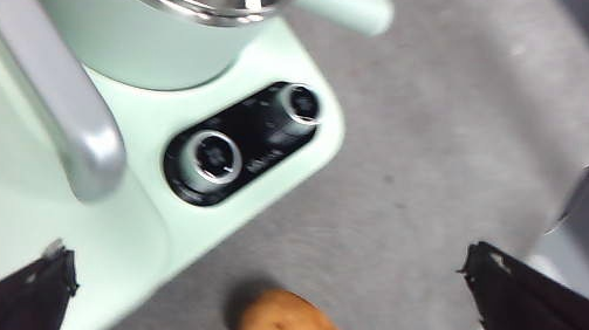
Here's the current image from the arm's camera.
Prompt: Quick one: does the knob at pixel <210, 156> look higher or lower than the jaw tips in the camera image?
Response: Higher.

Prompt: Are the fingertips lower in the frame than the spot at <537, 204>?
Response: Yes.

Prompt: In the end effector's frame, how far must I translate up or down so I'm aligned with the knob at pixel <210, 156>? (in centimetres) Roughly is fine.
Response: Down 5 cm.

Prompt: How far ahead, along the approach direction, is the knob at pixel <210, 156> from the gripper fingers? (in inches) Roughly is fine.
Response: Around 7 in.

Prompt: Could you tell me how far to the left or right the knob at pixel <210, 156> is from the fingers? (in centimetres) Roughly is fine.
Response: Left 4 cm.

